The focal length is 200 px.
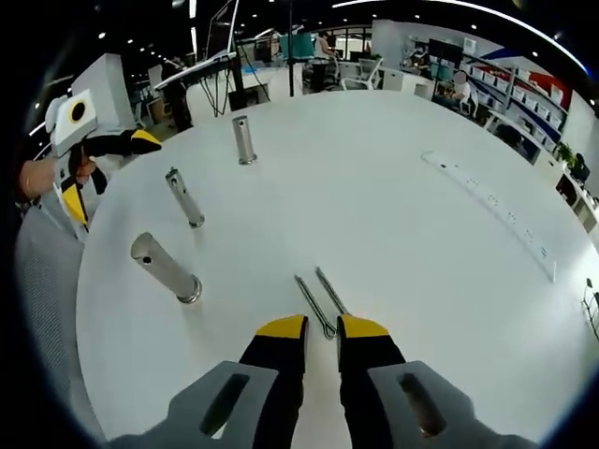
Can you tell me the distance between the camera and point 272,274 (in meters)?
0.142

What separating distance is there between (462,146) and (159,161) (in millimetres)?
626

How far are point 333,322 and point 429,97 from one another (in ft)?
13.099

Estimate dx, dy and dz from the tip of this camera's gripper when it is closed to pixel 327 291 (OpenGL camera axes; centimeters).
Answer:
(0.6, 1.8, -0.7)

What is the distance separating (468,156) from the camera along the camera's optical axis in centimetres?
27.9

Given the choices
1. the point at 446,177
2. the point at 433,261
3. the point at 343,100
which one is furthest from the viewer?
the point at 343,100

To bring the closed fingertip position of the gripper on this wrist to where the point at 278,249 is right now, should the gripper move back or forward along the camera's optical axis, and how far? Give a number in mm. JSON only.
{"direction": "forward", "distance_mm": 32}

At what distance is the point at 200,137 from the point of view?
0.333 m

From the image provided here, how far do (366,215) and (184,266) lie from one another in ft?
0.560

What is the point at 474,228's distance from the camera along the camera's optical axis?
0.540ft

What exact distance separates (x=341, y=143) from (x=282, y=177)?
0.384 feet

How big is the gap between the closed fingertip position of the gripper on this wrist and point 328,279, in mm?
30

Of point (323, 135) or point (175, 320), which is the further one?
point (323, 135)

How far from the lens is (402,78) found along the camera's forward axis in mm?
2140

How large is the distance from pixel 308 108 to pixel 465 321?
0.476 m

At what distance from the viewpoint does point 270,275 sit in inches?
5.59

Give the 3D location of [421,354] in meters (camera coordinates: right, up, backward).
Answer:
(0.073, -0.084, -0.098)

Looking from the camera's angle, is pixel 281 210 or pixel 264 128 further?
pixel 264 128

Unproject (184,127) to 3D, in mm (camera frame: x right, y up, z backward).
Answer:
(-2122, 1685, -2492)

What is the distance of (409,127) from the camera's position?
1.118 ft

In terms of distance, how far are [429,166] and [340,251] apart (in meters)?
0.198

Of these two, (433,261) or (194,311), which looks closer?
(194,311)

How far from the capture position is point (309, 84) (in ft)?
10.080

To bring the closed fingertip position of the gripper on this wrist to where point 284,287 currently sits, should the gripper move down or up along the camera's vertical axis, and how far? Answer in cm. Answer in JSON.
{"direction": "up", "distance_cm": 2.0}

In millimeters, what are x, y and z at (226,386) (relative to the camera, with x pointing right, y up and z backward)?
(-29, -54, -47)

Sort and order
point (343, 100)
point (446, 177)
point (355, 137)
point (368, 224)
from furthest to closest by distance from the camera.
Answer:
1. point (343, 100)
2. point (355, 137)
3. point (446, 177)
4. point (368, 224)

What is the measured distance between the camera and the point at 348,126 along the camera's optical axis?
12.71 inches
